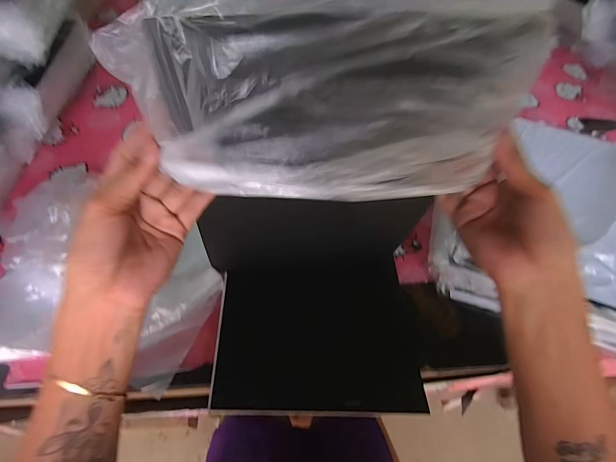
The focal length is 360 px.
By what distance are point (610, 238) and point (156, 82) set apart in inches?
25.24

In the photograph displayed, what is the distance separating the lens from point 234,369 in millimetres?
463

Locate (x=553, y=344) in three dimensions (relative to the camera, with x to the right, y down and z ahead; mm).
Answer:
(182, 84, 288)

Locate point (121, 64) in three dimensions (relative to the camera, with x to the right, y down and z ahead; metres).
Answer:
(-0.108, -0.096, 0.198)

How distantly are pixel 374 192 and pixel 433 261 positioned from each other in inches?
12.68

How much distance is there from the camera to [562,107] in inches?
35.62

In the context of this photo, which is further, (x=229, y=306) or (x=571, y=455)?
(x=229, y=306)

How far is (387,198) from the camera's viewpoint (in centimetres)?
24.8

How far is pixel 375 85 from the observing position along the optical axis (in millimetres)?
202

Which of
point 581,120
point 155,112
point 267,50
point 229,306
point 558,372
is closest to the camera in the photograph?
point 267,50

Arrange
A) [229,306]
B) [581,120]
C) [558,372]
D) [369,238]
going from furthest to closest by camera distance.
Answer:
[581,120], [369,238], [229,306], [558,372]

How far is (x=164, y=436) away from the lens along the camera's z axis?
3.580 ft

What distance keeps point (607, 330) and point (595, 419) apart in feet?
0.901

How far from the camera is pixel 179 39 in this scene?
0.201 metres

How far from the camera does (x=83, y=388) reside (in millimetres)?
249

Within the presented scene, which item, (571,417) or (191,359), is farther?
(191,359)

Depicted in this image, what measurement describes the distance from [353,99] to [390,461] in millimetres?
584

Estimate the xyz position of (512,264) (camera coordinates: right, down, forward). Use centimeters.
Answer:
(15.4, 2.5, 28.7)

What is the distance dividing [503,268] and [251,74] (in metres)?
0.234

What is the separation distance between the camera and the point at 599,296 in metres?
0.497

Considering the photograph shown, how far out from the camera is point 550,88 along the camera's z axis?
0.949m

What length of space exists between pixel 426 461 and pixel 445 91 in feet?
4.225
